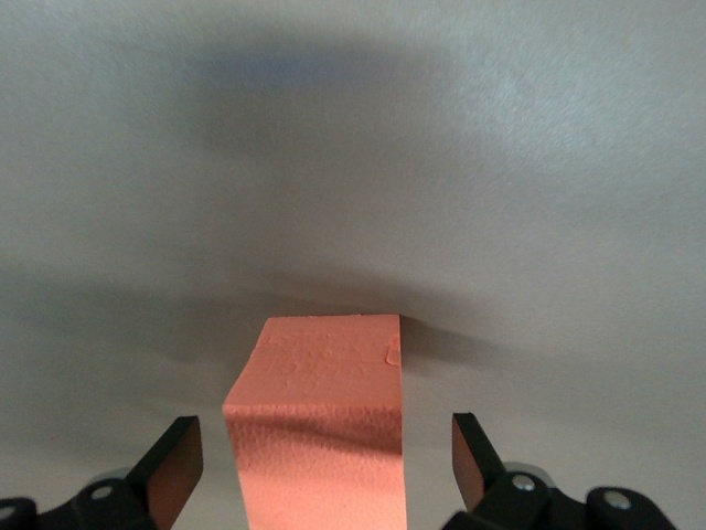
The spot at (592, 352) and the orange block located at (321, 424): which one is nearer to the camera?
The orange block located at (321, 424), by the look of it.

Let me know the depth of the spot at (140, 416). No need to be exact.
227 millimetres.

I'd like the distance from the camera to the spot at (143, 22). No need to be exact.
The spot at (143, 22) sits about 155 millimetres away.

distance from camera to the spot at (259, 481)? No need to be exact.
The depth is 149 millimetres.

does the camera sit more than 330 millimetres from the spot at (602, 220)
Nope

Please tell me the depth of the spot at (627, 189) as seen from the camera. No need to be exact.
Close to 160 millimetres.

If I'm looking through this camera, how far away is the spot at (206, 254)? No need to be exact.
Maybe 187 millimetres.

